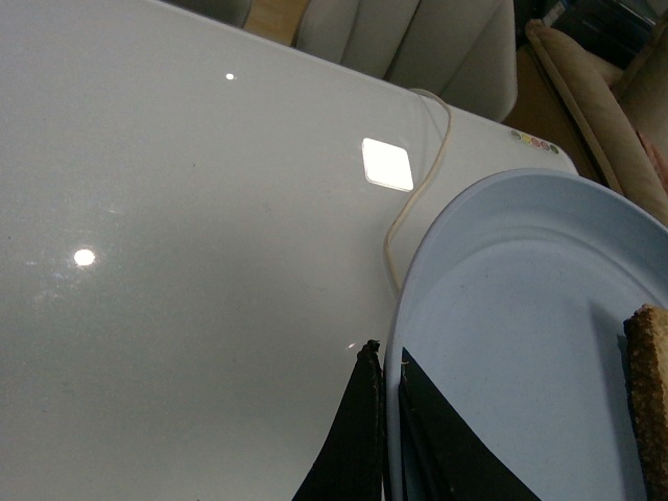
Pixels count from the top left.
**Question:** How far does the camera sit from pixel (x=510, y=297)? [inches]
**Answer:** About 5.6 inches from the camera.

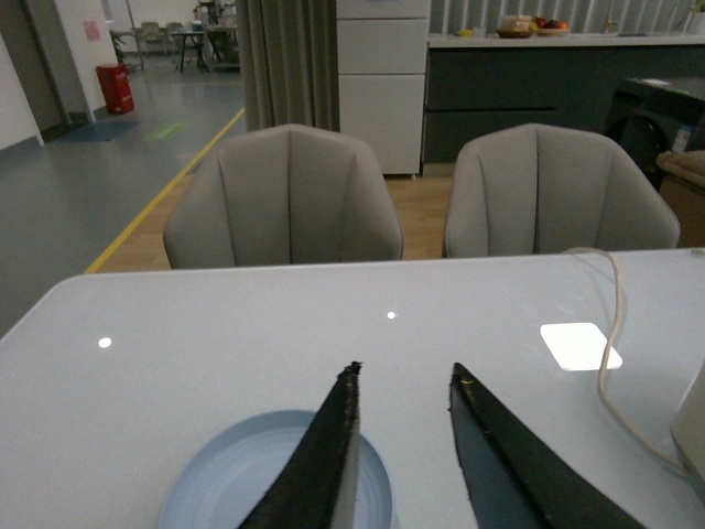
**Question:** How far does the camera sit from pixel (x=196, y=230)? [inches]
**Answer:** About 34.9 inches from the camera.

